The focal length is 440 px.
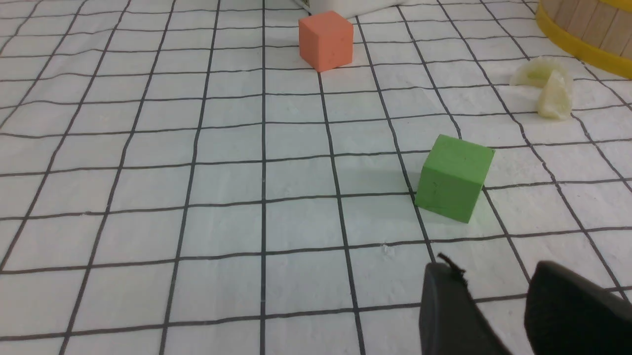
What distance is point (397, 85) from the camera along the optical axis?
0.384 m

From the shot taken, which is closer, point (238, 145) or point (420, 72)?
point (238, 145)

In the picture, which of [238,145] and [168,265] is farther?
[238,145]

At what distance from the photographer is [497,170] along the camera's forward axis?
309 mm

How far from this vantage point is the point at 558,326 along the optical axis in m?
0.099

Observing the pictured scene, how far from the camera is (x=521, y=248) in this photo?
260 mm

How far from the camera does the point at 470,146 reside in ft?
0.887

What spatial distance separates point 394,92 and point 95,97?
24.6 centimetres

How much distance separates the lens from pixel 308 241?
0.862 feet

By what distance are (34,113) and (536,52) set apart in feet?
1.452

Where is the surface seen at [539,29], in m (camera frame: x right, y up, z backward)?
(0.226, 0.158, -0.461)

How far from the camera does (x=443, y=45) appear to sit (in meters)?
0.435

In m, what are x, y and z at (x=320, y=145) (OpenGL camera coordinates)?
(0.001, 0.028, -0.326)

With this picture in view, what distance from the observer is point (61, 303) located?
0.762 feet

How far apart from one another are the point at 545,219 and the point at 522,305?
0.606 ft

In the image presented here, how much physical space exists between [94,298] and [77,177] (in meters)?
0.101

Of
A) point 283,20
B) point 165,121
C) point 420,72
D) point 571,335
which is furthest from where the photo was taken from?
point 283,20

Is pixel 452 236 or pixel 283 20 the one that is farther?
pixel 283 20

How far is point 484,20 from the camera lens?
0.473 metres

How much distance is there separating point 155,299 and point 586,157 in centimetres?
29.9

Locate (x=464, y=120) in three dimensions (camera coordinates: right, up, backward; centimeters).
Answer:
(11.4, 4.9, -34.9)

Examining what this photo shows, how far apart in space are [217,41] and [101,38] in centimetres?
11.4

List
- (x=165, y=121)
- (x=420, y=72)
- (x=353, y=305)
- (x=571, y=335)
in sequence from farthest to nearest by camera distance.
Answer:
(x=420, y=72) > (x=165, y=121) > (x=353, y=305) > (x=571, y=335)
